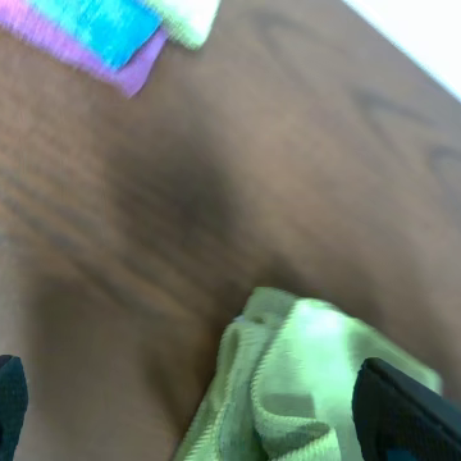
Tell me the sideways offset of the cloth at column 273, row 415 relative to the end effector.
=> Right: 4.1 centimeters.
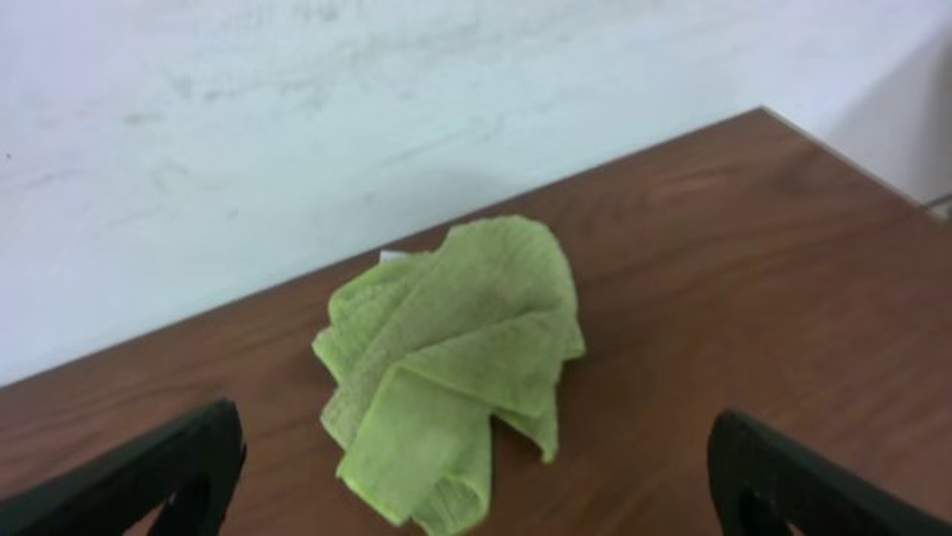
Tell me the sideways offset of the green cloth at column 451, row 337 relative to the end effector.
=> Left: 1.3 centimeters.
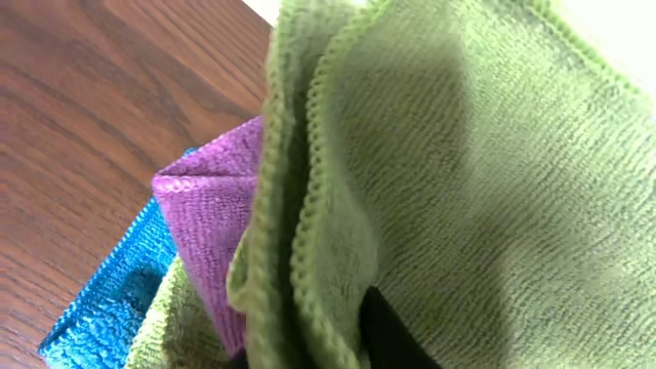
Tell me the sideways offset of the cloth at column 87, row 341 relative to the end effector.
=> Left: 7.8 centimeters.
